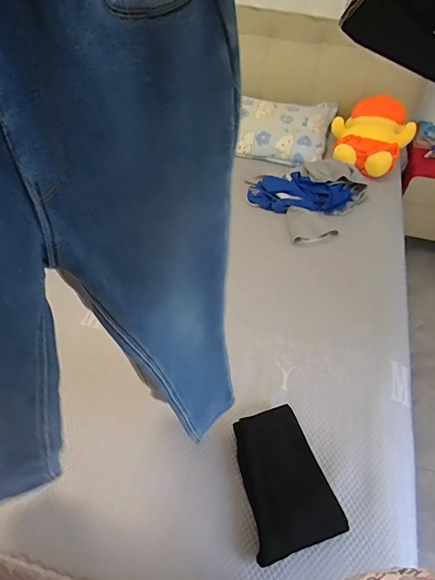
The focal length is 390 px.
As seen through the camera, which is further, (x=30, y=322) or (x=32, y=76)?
(x=30, y=322)

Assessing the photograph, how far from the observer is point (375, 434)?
0.964 metres

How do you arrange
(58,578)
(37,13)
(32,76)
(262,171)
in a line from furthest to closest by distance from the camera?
1. (262,171)
2. (58,578)
3. (32,76)
4. (37,13)

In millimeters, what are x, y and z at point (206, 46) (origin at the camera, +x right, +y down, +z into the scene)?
(-8, -176, 286)

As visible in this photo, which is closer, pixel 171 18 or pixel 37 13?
pixel 37 13

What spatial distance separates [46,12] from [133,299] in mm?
251

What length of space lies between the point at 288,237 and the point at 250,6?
3.550ft

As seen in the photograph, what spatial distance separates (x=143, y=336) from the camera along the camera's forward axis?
45.3 cm

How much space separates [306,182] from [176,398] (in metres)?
1.061

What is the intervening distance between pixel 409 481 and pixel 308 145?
1227mm

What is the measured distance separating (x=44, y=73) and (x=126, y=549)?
839 mm

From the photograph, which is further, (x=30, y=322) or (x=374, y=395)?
(x=374, y=395)

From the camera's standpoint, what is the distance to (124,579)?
2.456 feet

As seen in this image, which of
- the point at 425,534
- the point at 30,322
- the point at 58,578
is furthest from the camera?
the point at 425,534

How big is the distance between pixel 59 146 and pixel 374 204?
4.756ft

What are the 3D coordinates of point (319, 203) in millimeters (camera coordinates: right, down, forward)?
(370, -312, 1427)

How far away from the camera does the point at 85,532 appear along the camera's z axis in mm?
782

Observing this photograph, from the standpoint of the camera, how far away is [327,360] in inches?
42.00

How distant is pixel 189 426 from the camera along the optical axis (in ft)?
2.482

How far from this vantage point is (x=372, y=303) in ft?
4.083

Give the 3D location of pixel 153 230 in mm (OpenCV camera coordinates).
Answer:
(-62, -57, 376)

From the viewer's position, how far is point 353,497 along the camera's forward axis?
0.858 m

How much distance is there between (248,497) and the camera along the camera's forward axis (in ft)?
2.749
